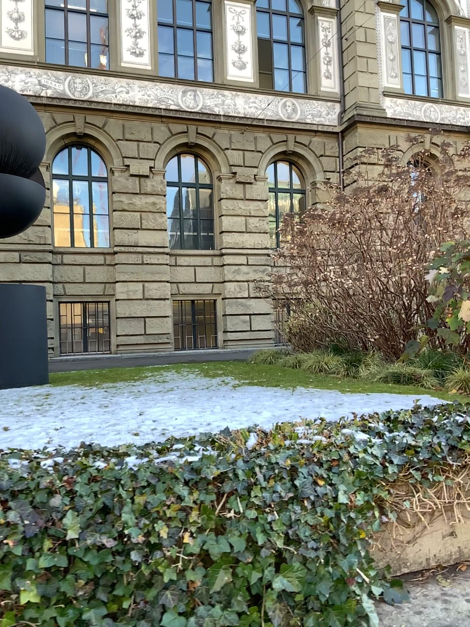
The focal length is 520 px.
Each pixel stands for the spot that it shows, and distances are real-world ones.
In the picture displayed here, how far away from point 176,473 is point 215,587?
1.32ft

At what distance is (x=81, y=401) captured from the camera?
15.0 ft

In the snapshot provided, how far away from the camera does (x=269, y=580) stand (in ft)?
5.63

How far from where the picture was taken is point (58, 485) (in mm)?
1739

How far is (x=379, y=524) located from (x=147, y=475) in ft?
3.18

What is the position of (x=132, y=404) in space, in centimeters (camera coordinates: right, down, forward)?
(-84, 80, 427)

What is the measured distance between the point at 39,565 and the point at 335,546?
99 cm

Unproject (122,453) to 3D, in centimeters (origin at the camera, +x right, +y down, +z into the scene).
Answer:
(-43, 57, 202)

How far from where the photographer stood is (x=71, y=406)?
428 cm

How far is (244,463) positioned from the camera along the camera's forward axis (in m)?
2.00

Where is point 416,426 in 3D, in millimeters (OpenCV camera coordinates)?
(853, 560, 2432)

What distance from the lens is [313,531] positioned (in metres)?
1.83

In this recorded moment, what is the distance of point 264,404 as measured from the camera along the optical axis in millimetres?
4137

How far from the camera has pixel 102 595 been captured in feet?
5.37

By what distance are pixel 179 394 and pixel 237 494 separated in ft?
9.96

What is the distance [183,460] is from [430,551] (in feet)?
3.84

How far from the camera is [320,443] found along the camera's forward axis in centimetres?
219
